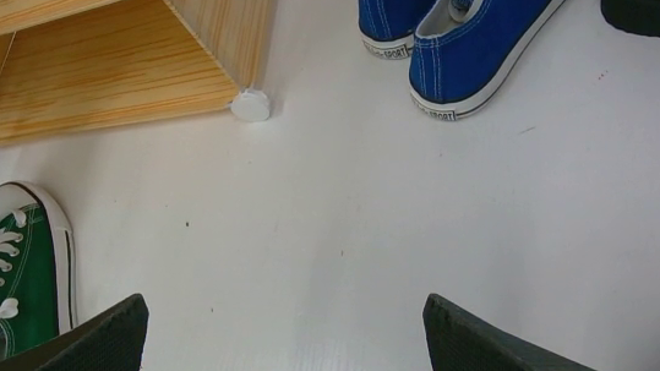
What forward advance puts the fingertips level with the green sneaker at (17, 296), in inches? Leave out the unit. 6.3
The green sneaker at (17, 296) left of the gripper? yes
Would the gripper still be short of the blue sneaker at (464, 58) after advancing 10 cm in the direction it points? yes
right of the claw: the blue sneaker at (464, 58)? yes
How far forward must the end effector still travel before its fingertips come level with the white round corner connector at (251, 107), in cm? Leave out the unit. 29.6
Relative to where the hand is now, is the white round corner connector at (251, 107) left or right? left
